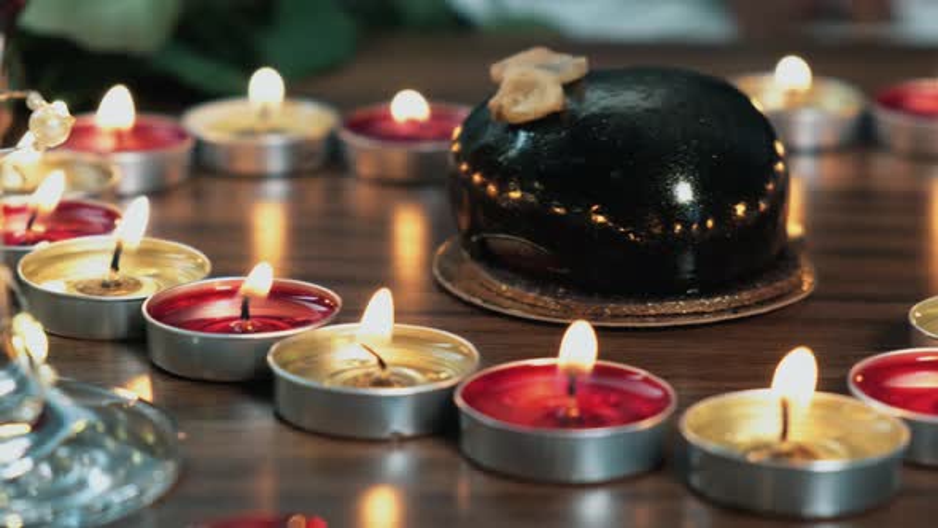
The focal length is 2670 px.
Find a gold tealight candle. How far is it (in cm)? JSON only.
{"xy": [792, 447], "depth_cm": 47.2}
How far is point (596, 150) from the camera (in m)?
0.55
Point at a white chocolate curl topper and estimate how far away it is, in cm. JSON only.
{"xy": [533, 83], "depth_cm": 55.4}
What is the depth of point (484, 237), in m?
0.57
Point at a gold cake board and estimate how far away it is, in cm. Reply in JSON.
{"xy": [620, 307], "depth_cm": 55.0}
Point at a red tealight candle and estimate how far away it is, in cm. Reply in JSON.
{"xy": [565, 415], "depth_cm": 48.2}
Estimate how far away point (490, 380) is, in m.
0.49
